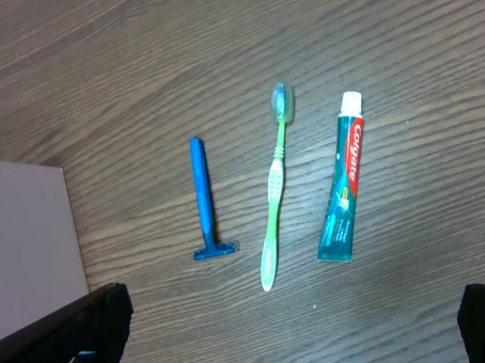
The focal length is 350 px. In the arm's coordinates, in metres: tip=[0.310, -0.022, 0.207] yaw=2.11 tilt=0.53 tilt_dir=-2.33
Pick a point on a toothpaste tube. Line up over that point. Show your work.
Toothpaste tube: at (339, 222)
Where the gripper would land: (327, 237)
Offset right in the picture ≈ 0.009 m
Offset up in the picture ≈ 0.012 m
Picture right, in the arm's axes = (cos(yaw), sin(yaw)) = (cos(2.11), sin(2.11)) = (-0.513, 0.858)
Picture up, in the arm's axes = (-sin(yaw), cos(yaw)) = (-0.858, -0.513)
Move = offset right × picture right + offset up × picture up = 0.009 × (-0.513, 0.858) + 0.012 × (-0.858, -0.513) = (-0.015, 0.002) m
Goal = tip + move = (0.310, -0.022) + (-0.015, 0.002) = (0.295, -0.020) m
Distance to move = √((-0.015)² + 0.002²) = 0.015 m
Lined up already (within 0.02 m)? 0.015 < 0.02, so yes
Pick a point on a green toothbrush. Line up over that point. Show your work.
Green toothbrush: at (282, 93)
Where the gripper would land: (327, 237)
Offset right in the picture ≈ -0.040 m
Offset up in the picture ≈ 0.125 m
Picture right, in the arm's axes = (cos(yaw), sin(yaw)) = (cos(2.11), sin(2.11)) = (-0.513, 0.858)
Picture up, in the arm's axes = (-sin(yaw), cos(yaw)) = (-0.858, -0.513)
Move = offset right × picture right + offset up × picture up = -0.040 × (-0.513, 0.858) + 0.125 × (-0.858, -0.513) = (-0.087, -0.098) m
Goal = tip + move = (0.310, -0.022) + (-0.087, -0.098) = (0.223, -0.120) m
Distance to move = √((-0.087)² + (-0.098)²) = 0.131 m
Lined up already (within 0.02 m)? 0.131 ≥ 0.02, so no
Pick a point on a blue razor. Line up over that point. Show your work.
Blue razor: at (215, 249)
Where the gripper would land: (327, 237)
Offset right in the picture ≈ -0.104 m
Offset up in the picture ≈ -0.015 m
Picture right, in the arm's axes = (cos(yaw), sin(yaw)) = (cos(2.11), sin(2.11)) = (-0.513, 0.858)
Picture up, in the arm's axes = (-sin(yaw), cos(yaw)) = (-0.858, -0.513)
Move = offset right × picture right + offset up × picture up = -0.104 × (-0.513, 0.858) + (-0.015) × (-0.858, -0.513) = (0.066, -0.082) m
Goal = tip + move = (0.310, -0.022) + (0.066, -0.082) = (0.376, -0.104) m
Distance to move = √(0.066² + (-0.082)²) = 0.105 m
Lined up already (within 0.02 m)? 0.105 ≥ 0.02, so no
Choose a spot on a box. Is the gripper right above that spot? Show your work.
Box: at (11, 211)
Where the gripper would land: (327, 237)
Offset right in the picture ≈ -0.268 m
Offset up in the picture ≈ 0.018 m
Picture right, in the arm's axes = (cos(yaw), sin(yaw)) = (cos(2.11), sin(2.11)) = (-0.513, 0.858)
Picture up, in the arm's axes = (-sin(yaw), cos(yaw)) = (-0.858, -0.513)
Move = offset right × picture right + offset up × picture up = -0.268 × (-0.513, 0.858) + 0.018 × (-0.858, -0.513) = (0.122, -0.239) m
Goal = tip + move = (0.310, -0.022) + (0.122, -0.239) = (0.432, -0.261) m
Distance to move = √(0.122² + (-0.239)²) = 0.268 m
Lined up (within 0.02 m)? 0.268 ≥ 0.02, so no
